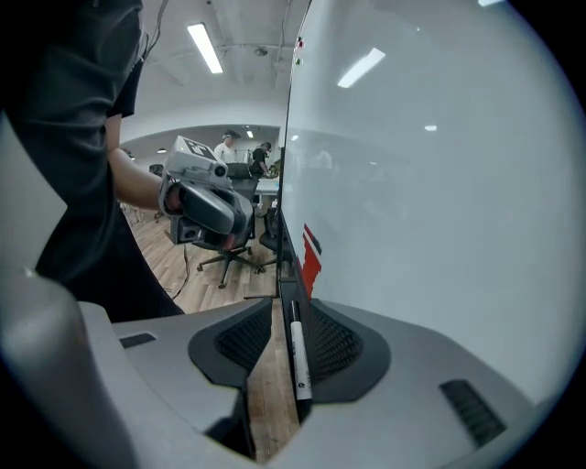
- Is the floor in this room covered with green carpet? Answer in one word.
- No
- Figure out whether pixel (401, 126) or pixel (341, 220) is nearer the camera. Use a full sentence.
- The nearer to the camera, of pixel (341, 220) and pixel (401, 126), is pixel (401, 126).
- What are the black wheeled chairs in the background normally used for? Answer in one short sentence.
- They are normally used for sitting at a desk or table.
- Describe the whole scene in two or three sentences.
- A gripper's dark textured jaws are around a slim white marker beside a large glossy whiteboard. On the left, a person in dark clothing holds a grey and white handheld device. Behind them is a room with a wood-look floor, office chairs, ceiling lights and other people in the background.
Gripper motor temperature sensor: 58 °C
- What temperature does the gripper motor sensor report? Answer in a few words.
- 58 °C
